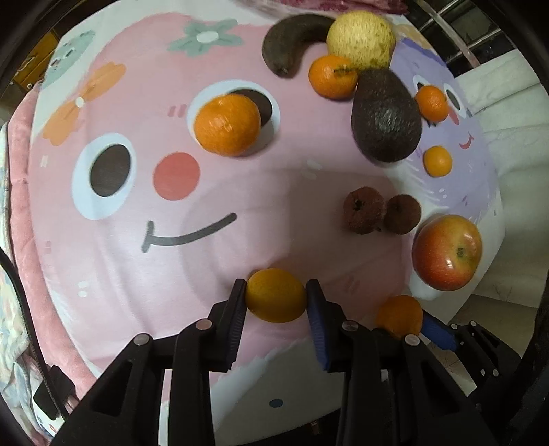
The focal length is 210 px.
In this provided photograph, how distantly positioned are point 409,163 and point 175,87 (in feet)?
0.710

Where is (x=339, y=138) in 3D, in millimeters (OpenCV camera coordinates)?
(52, -75, 149)

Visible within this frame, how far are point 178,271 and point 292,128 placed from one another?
0.419 feet

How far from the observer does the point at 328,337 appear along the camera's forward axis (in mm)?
73

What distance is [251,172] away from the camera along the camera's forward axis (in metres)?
0.137

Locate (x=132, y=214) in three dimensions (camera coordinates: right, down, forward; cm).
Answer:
(-9.7, -1.2, 12.2)

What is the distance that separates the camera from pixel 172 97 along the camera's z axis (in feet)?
0.409

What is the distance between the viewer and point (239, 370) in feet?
0.447

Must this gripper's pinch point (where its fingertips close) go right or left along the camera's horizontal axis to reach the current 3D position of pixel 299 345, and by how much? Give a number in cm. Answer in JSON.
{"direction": "right", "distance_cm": 2.0}

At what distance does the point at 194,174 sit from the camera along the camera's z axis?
0.426 ft

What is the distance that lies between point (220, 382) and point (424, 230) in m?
0.212

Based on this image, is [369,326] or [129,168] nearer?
[129,168]

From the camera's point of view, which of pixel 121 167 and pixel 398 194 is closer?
pixel 121 167

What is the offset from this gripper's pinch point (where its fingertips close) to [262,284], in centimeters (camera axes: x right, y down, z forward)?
(-0.5, -0.9, -2.5)

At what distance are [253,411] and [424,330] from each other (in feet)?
0.541

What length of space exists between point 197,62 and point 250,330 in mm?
219

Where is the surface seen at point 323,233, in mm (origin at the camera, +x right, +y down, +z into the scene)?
(35, 0, 147)

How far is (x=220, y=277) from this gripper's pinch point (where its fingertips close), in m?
0.035

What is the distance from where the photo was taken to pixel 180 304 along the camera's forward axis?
12.8 centimetres

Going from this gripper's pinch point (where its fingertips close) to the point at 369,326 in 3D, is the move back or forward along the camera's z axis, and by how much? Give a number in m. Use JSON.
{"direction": "forward", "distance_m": 0.026}

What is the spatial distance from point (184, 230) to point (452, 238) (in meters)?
0.197

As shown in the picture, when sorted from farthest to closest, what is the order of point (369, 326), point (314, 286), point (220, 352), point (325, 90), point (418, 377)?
point (369, 326) > point (325, 90) > point (314, 286) > point (220, 352) > point (418, 377)

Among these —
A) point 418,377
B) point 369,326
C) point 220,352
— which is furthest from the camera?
point 369,326

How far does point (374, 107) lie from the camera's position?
0.358ft

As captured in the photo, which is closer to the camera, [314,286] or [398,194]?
[314,286]

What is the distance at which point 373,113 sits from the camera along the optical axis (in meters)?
0.110

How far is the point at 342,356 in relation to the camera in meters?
0.065
